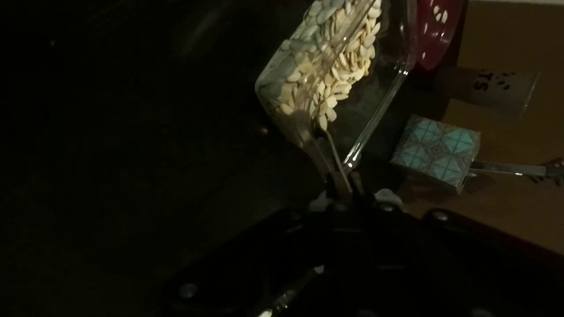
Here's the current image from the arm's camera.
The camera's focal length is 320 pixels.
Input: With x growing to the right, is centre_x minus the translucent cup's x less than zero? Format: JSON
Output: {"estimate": "yes"}
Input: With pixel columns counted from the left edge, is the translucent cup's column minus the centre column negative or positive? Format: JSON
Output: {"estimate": "positive"}
